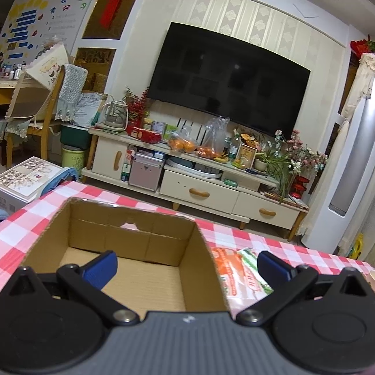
Operator: Depth to the open cardboard box at (131, 228), please. I need it in feet. No need to be exact.
Robot: 1 foot
Operator: How far off is the spot at pixel (149, 108) from whoever took this picture? I need it in feet. No need to be exact.
Robot: 5 feet
Operator: I need to know: is the red-checked table at (11, 230) nearer the camera than the spot at pixel (274, 80) is? (yes/no)
Robot: Yes
Operator: please estimate depth for the spot at pixel (62, 164)
I need it in feet. No need to be exact.
Robot: 5 feet
